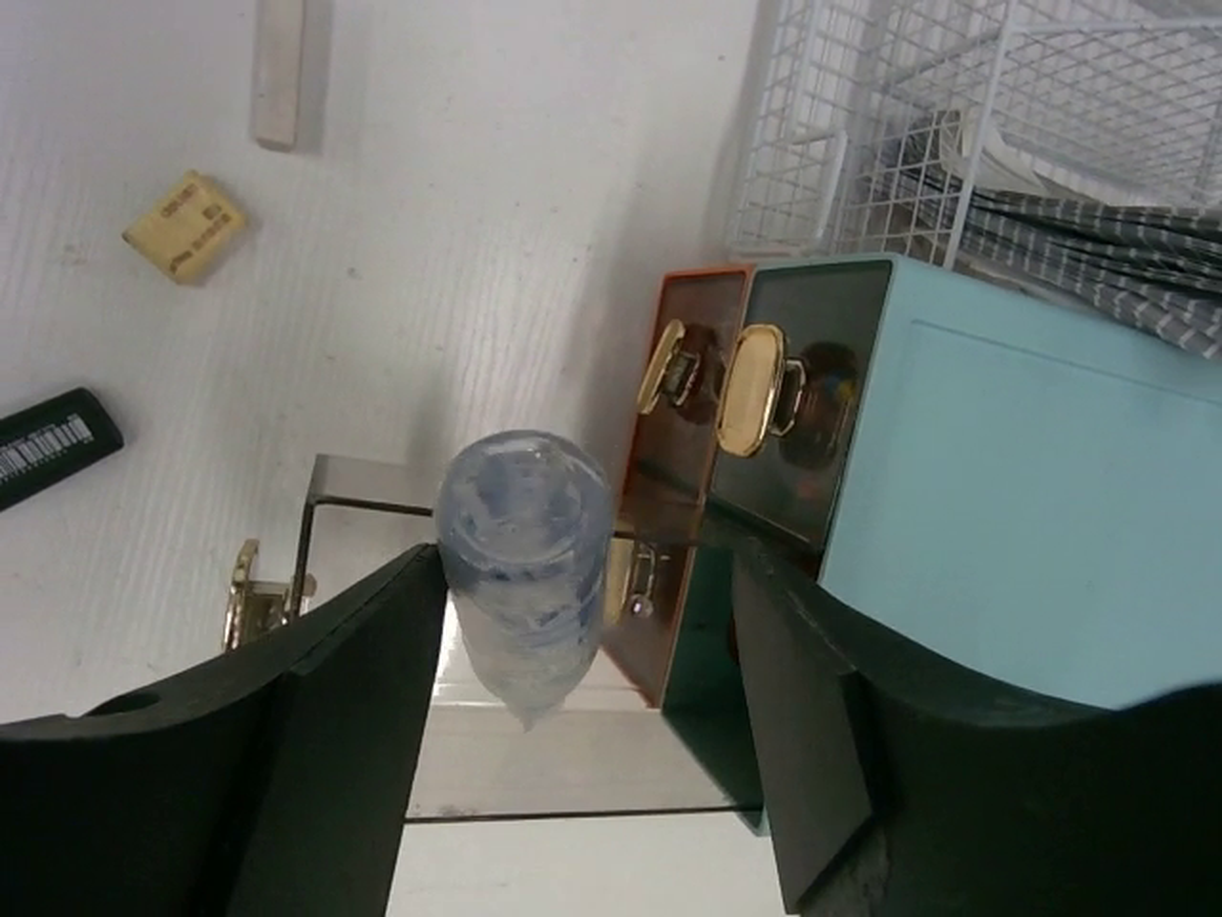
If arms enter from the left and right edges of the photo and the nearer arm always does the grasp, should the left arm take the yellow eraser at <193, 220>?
yes
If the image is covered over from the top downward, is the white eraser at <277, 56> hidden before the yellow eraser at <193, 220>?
yes
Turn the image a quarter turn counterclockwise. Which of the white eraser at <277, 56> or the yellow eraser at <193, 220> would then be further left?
the white eraser
